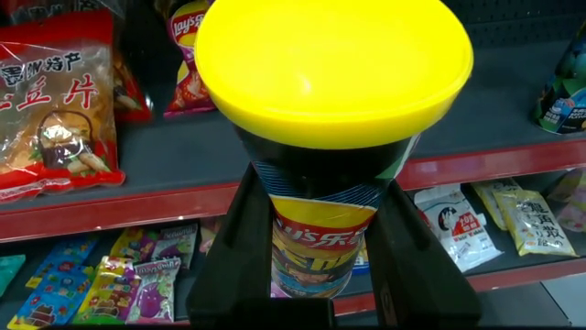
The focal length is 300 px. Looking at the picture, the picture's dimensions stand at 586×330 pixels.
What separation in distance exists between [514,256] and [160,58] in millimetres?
904

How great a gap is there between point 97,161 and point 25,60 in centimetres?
18.9

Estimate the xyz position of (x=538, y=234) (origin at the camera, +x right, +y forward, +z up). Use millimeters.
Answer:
(608, 739, -150)

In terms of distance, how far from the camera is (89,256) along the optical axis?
78.4 cm

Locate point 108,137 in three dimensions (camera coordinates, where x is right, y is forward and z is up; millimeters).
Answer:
(-252, 401, 48)

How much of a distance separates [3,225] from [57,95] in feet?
0.565

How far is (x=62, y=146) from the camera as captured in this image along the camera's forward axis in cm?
36.6

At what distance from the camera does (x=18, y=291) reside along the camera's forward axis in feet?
2.417

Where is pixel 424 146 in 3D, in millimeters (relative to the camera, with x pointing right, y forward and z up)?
(172, 392, 36)

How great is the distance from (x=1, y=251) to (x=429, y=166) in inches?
42.00

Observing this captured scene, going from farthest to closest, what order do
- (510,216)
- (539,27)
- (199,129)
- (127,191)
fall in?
(510,216) > (539,27) > (199,129) > (127,191)

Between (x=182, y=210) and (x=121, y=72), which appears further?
(x=121, y=72)

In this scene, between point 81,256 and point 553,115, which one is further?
point 81,256

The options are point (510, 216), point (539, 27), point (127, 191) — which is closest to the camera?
point (127, 191)

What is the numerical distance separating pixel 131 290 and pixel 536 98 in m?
0.883

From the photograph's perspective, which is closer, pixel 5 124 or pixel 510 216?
pixel 5 124

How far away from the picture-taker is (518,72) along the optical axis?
0.534m

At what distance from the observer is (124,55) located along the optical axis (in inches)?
19.69

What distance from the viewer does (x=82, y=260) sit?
77.1 centimetres

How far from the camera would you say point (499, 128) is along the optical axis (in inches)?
16.35

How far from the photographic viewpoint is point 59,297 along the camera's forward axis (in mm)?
697

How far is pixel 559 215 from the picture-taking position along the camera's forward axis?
77.5 centimetres

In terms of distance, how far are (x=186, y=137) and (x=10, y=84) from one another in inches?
9.30
